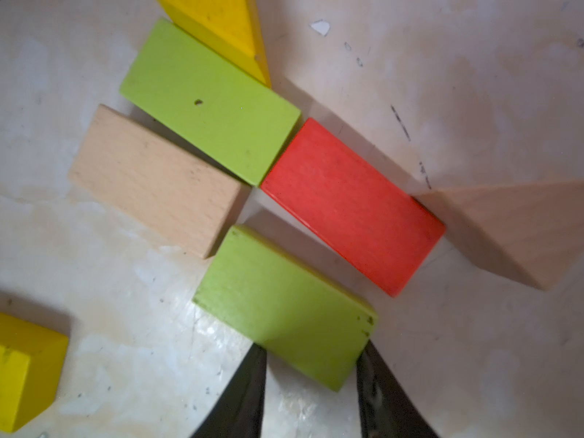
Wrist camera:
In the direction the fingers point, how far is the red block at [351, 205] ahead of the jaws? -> The red block at [351, 205] is 1.6 cm ahead.
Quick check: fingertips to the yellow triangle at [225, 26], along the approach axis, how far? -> The yellow triangle at [225, 26] is 2.7 cm ahead.
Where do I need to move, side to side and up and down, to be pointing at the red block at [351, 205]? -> The move is 1.6 cm to the right and 5.2 cm up.
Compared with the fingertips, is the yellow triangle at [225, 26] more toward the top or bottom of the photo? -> The yellow triangle at [225, 26] is closer to the top edge than the fingertips.
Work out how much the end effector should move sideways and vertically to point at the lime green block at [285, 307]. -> Approximately 0.7 cm to the left and 2.2 cm up.
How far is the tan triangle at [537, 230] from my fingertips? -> 8.4 cm away.
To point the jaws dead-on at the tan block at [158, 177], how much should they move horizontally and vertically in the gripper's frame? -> In the gripper's frame, pointing the fingers straight at the tan block at [158, 177] calls for a shift of 5.4 cm to the left and 5.9 cm up.
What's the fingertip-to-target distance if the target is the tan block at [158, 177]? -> 8.4 cm in a straight line.
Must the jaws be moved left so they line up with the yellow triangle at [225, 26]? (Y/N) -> Y.
